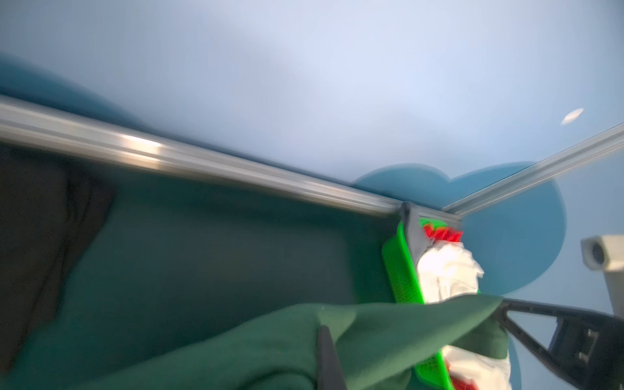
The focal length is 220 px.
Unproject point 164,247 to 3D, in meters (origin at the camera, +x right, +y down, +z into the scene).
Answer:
(-0.220, 0.057, 0.331)

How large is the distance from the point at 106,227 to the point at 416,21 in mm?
456

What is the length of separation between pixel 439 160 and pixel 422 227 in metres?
0.147

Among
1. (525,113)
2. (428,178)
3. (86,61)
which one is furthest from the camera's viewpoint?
(428,178)

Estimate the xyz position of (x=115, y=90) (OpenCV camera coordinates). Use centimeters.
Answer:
(-23.3, -13.2, 26.2)

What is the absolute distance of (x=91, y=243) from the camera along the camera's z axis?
0.290 m

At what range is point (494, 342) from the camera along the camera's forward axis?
234mm

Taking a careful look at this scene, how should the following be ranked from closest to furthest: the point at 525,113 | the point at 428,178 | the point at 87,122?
the point at 87,122 → the point at 525,113 → the point at 428,178

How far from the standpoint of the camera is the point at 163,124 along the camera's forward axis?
0.313 meters

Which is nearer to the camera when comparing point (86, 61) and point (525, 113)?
point (86, 61)

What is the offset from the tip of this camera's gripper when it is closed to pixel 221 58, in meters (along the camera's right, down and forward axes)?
(-0.097, -0.206, 0.150)

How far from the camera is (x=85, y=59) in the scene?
230 mm

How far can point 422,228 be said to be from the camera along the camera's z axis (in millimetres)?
519

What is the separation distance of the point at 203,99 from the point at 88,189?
0.602ft

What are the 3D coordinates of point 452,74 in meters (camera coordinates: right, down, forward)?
(0.192, -0.166, 0.293)

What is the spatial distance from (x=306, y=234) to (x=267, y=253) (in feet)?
0.323

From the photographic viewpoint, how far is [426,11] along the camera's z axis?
8.82 inches

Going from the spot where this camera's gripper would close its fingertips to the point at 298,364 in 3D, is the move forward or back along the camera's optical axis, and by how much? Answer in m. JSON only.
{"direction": "back", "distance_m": 0.022}

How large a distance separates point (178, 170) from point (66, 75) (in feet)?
0.530

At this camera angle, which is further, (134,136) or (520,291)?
(520,291)

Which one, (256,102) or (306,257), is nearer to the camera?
(256,102)

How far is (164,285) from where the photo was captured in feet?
1.029

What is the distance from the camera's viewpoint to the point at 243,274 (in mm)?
375

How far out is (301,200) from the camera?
1.630 feet

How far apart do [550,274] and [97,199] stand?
2.954ft

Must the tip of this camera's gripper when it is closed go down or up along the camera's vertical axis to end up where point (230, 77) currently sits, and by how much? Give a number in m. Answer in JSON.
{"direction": "up", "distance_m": 0.198}

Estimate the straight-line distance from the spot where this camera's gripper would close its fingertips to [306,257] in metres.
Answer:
0.359
